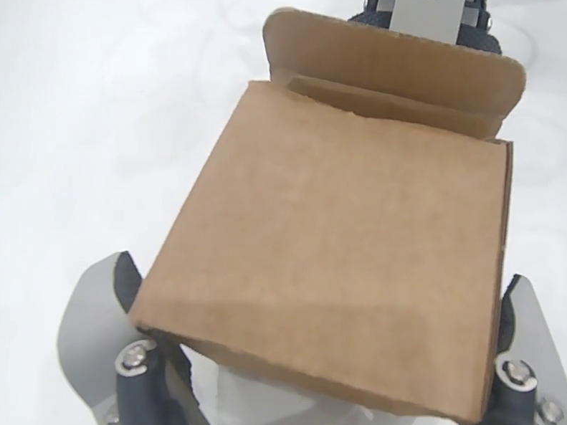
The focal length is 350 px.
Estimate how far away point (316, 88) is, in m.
0.098
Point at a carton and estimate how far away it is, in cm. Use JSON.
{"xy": [338, 250], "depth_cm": 8.2}
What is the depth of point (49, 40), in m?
0.229
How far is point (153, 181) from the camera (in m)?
0.182
